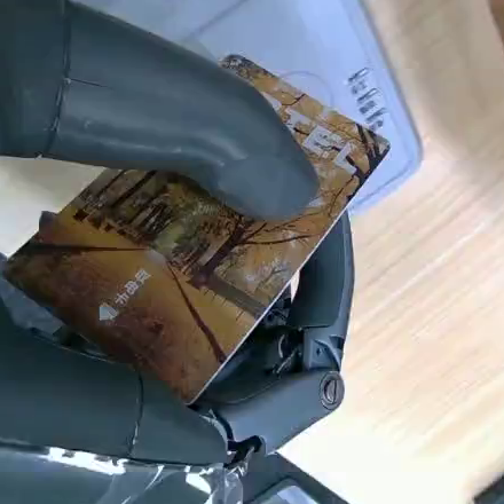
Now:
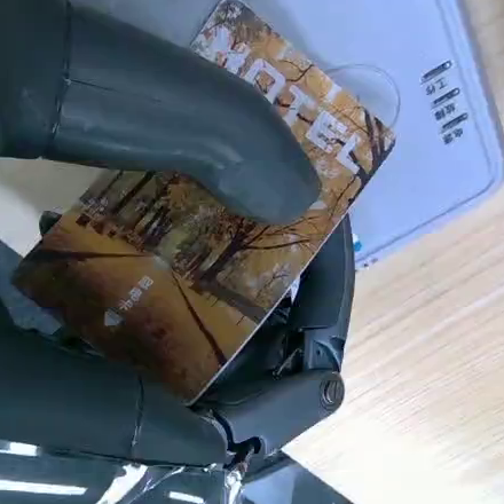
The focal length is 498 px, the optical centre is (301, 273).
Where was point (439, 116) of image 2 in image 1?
[363, 111]
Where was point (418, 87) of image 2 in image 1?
[346, 88]
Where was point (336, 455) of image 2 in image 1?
[308, 438]
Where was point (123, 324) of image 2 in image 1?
moved
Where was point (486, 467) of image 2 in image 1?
[442, 437]
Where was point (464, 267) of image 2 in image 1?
[400, 245]
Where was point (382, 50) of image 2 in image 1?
[316, 61]
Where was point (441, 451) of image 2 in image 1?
[401, 425]
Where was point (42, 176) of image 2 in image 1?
[37, 185]
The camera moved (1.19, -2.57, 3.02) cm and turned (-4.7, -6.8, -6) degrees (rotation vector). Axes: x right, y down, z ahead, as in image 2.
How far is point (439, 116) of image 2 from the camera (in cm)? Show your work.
In image 1: (363, 111)
Lens distortion: small
Corrected for the turn = (363, 111) rotated by (4.7, 6.8, 6) degrees = (447, 71)
Shift in y = 71 - 116 = -45 px
Pixels from centre = 71 - 273 = -202 px
Depth = (focal length * move down - pixels from centre * move ahead) / shift = (498 * (-2.57) - (-202) * 3.02) / (-45) = (-1279.86 - (-610.04)) / (-45) = -669.82 / (-45) = 14.9 cm
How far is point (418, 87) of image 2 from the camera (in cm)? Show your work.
In image 1: (346, 88)
Lens distortion: small
Corrected for the turn = (346, 88) rotated by (4.7, 6.8, 6) degrees = (432, 45)
Shift in y = 45 - 87 = -42 px
Pixels from centre = 45 - 273 = -228 px
Depth = (focal length * move down - pixels from centre * move ahead) / shift = (498 * (-2.57) - (-228) * 3.02) / (-42) = (-1279.86 - (-688.56)) / (-42) = -591.3 / (-42) = 14.1 cm
